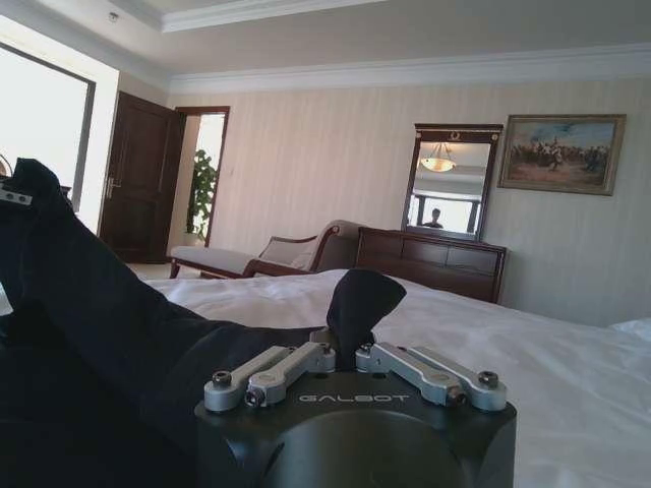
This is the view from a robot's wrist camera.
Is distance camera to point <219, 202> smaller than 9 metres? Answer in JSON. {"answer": true}
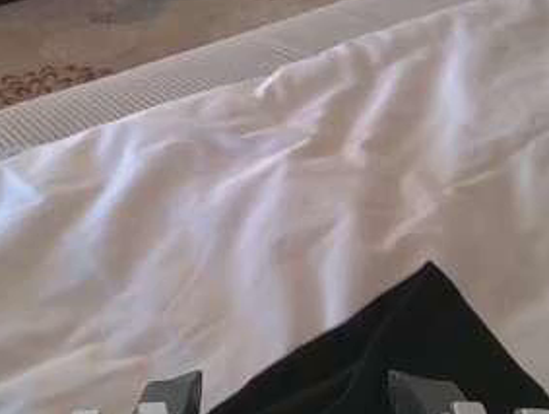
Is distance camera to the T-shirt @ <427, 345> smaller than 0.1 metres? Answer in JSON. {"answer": false}
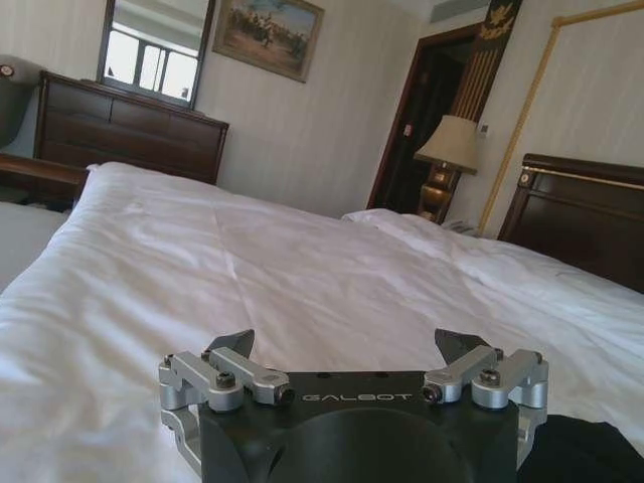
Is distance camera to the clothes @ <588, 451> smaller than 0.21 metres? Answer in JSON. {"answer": false}
